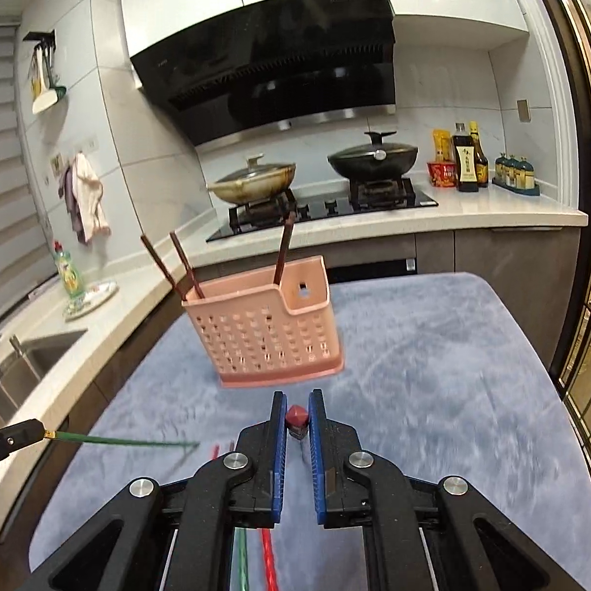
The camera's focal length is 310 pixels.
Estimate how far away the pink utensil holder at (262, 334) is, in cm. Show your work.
Physical size ≈ 18.2 cm
Opposite edges: (201, 340), (333, 313)
Apparent size = sqrt((333 - 201)^2 + (340 - 313)^2) = 135 px
Depth = focal length * physical size / apparent size = 310 * 18.2 / 135 = 41.8 cm
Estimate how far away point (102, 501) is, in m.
0.294
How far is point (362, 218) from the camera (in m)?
0.820
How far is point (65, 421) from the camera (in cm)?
41.3
